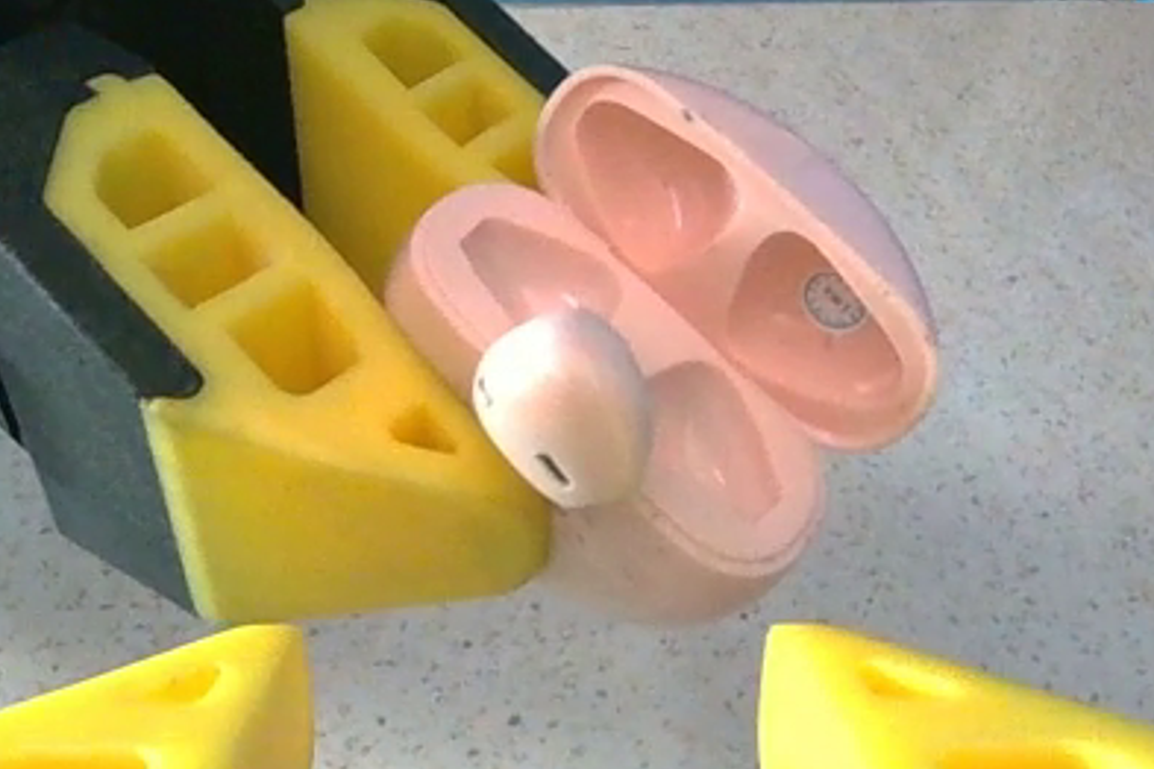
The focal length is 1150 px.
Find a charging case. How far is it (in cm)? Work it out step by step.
Position in the image: (759, 289)
Edge pixels: (519, 185), (820, 507)
Apparent size = √((820 - 519)² + (507 - 185)²) = 441 px
Actual size ≈ 4.3 cm
Distance = focal length × actual size / apparent size = 1150 × 4.3 / 441 = 11.2 cm
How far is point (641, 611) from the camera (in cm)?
10.9
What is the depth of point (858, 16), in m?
0.658
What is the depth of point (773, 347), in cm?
11.4
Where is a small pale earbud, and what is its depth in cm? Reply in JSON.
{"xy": [562, 397], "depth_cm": 9.3}
